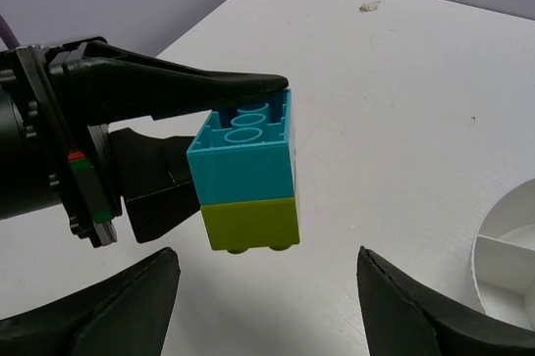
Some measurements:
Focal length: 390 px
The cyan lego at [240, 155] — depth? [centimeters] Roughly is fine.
Around 12 cm.
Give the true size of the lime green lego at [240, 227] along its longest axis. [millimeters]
Around 31 mm.
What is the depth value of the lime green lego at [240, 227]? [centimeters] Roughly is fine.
Around 13 cm.
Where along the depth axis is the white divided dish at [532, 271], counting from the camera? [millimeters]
Around 242 mm.
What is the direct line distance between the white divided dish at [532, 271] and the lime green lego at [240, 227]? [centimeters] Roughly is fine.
Around 21 cm.
